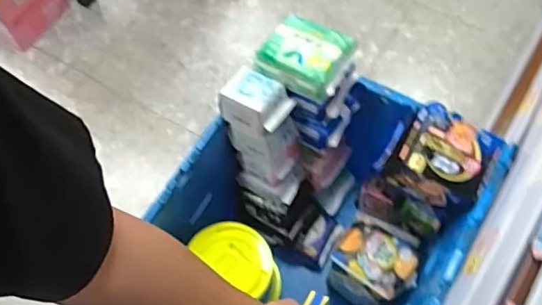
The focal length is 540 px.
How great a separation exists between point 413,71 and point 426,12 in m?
0.324

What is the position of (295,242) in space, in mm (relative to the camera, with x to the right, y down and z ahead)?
(45, 164, 972)

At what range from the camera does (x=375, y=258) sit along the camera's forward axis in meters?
0.850

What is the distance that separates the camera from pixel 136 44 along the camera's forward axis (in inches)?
75.56

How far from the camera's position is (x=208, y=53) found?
1911 mm

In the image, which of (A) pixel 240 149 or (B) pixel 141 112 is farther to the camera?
(B) pixel 141 112

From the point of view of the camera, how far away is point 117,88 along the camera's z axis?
72.16 inches

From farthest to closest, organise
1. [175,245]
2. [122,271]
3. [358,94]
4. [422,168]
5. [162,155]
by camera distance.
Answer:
[162,155]
[358,94]
[422,168]
[175,245]
[122,271]

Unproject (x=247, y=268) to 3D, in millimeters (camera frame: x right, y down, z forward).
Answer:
(-36, 180, 823)

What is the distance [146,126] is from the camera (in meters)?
1.757

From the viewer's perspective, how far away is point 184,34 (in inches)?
76.11

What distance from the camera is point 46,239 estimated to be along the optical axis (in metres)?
0.363

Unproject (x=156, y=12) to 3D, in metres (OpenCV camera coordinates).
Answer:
(-0.407, -0.498, 1.959)

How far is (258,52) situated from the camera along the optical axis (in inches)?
31.10

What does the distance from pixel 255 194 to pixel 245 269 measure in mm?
166

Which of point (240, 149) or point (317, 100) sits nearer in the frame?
point (317, 100)

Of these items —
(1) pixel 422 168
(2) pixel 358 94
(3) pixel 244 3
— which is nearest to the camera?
(1) pixel 422 168

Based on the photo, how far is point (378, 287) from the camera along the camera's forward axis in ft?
2.708

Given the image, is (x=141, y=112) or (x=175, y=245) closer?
(x=175, y=245)

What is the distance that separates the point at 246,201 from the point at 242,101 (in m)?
0.265

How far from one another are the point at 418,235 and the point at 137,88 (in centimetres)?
118.0

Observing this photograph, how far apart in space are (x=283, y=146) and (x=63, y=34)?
136.1cm

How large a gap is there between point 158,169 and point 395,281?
3.460 ft
